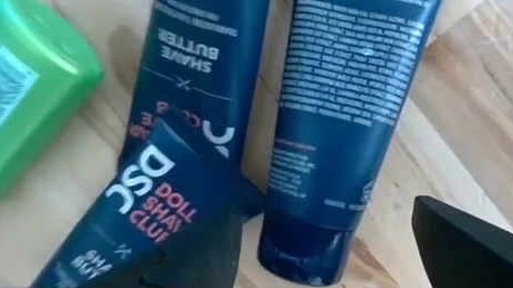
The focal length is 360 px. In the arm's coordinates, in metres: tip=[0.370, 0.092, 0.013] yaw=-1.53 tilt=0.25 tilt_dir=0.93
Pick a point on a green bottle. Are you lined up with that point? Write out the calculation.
Green bottle: at (18, 69)
Going straight down, the gripper lands at: (335, 209)
Error right in the picture ≈ -0.093 m
Error up in the picture ≈ 0.041 m
Picture right, in the arm's axes = (cos(yaw), sin(yaw)) = (cos(-1.53), sin(-1.53)) = (0.041, -0.999)
Picture up, in the arm's axes = (-sin(yaw), cos(yaw)) = (0.999, 0.041)
Move = error right × picture right + error up × picture up = -0.093 × (0.041, -0.999) + 0.041 × (0.999, 0.041) = (0.037, 0.095) m
New position = tip + move = (0.370, 0.092) + (0.037, 0.095) = (0.407, 0.187) m
Length of the move = √(0.037² + 0.095²) = 0.102 m
Lined up (within 0.02 m)? 0.102 ≥ 0.02, so no
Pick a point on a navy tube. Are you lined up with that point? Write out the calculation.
Navy tube: at (177, 186)
Going straight down, the gripper lands at: (335, 209)
Error right in the picture ≈ -0.052 m
Error up in the picture ≈ 0.003 m
Picture right, in the arm's axes = (cos(yaw), sin(yaw)) = (cos(-1.53), sin(-1.53)) = (0.041, -0.999)
Picture up, in the arm's axes = (-sin(yaw), cos(yaw)) = (0.999, 0.041)
Move = error right × picture right + error up × picture up = -0.052 × (0.041, -0.999) + 0.003 × (0.999, 0.041) = (0.001, 0.052) m
New position = tip + move = (0.370, 0.092) + (0.001, 0.052) = (0.371, 0.144) m
Length of the move = √(0.001² + 0.052²) = 0.052 m
Lined up (within 0.02 m)? 0.052 ≥ 0.02, so no
